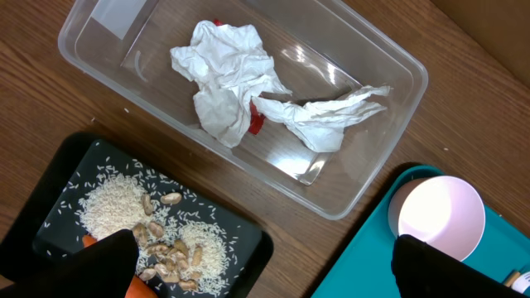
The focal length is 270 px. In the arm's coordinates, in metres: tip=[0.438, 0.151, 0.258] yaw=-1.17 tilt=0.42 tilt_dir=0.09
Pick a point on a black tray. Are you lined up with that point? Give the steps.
Black tray: pixel (46, 231)
Going straight down, the gripper lands at: (239, 166)
Error right in the image ≈ -0.236 m
Error up in the image ≈ -0.083 m
Image right, in the arm's axes = (cos(yaw), sin(yaw)) = (cos(-1.17), sin(-1.17)) = (0.390, -0.921)
Image up, in the arm's axes = (-sin(yaw), cos(yaw)) = (0.921, 0.390)
Move = error right * image right + error up * image up = -0.236 * (0.390, -0.921) + (-0.083) * (0.921, 0.390) = (-0.168, 0.185) m
Goal = tip + move = (0.438, 0.151) + (-0.168, 0.185) = (0.270, 0.336) m
Length of the move = sqrt((-0.168)^2 + 0.185^2) = 0.250 m
Lined up (within 0.02 m)? 0.250 >= 0.02, so no
